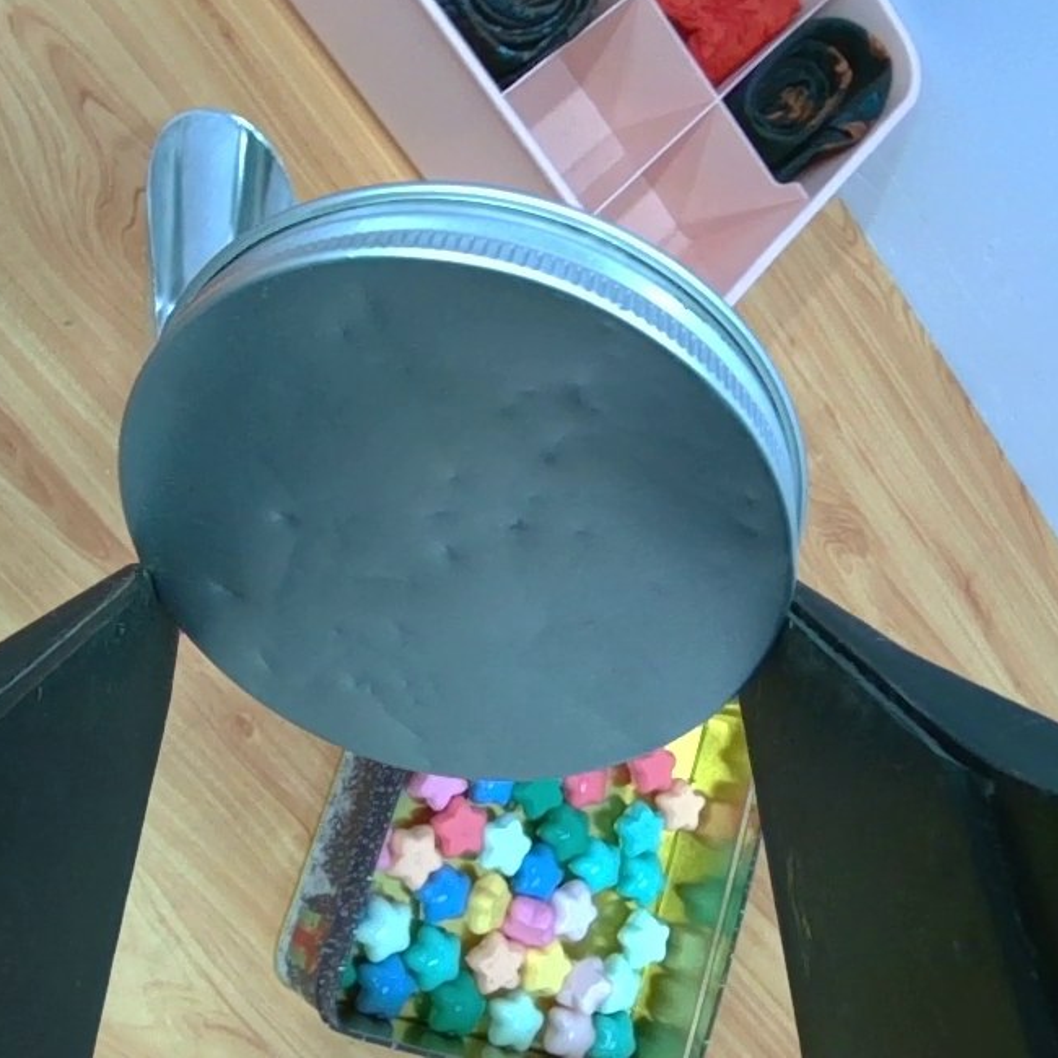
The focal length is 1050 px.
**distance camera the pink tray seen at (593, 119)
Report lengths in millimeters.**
509 mm

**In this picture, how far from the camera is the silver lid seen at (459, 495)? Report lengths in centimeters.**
12.0 cm

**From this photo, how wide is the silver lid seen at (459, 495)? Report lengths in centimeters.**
7.8 cm

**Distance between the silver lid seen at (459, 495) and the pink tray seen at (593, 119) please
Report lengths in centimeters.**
43.1 cm

